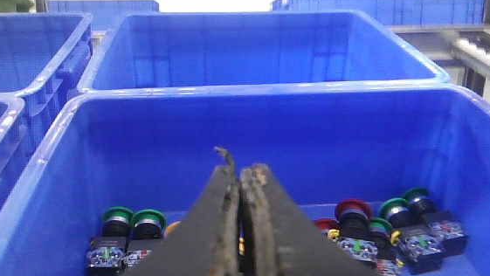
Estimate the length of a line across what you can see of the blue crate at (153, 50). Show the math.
Physical size: about 42.5 cm
Edge pixels: (96, 52), (409, 45)
Apparent size = sqrt((409 - 96)^2 + (52 - 45)^2) = 313 px
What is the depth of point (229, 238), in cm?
8.6
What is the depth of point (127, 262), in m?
0.416
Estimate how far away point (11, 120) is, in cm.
40.1
